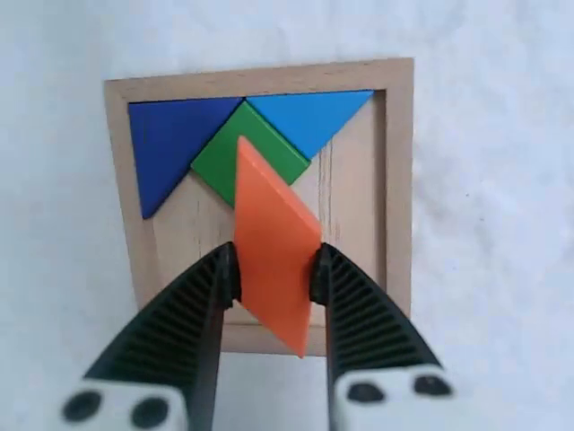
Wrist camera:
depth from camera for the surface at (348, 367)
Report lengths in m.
0.087 meters.
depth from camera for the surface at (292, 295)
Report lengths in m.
0.145 meters.
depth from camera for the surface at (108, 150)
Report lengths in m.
0.192 meters.
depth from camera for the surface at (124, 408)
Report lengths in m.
0.075 meters.
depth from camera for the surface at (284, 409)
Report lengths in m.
0.196 meters.
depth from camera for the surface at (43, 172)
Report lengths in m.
0.200 meters.
